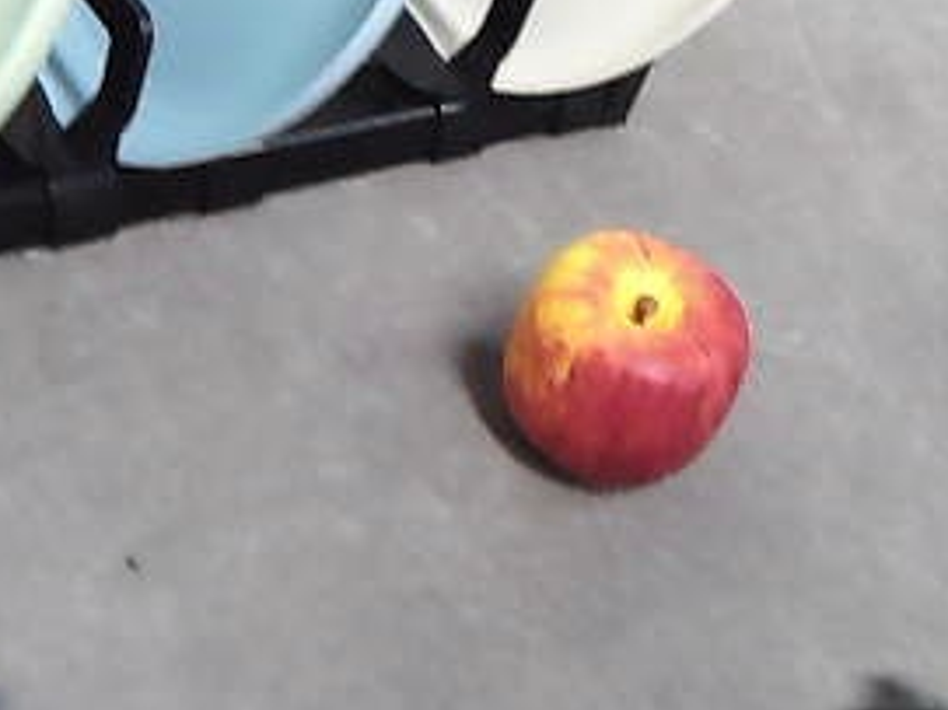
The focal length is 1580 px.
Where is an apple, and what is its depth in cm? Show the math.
Location: (631, 341)
Endpoints: (568, 473), (681, 248)
Apparent span = √((681 - 568)² + (473 - 248)²) = 252 px
Physical span ≈ 7.7 cm
Distance from the camera = focal length · physical span / apparent span = 1580 · 7.7 / 252 = 48.3 cm
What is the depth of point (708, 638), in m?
0.473
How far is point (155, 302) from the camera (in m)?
0.498
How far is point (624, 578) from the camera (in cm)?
47.9
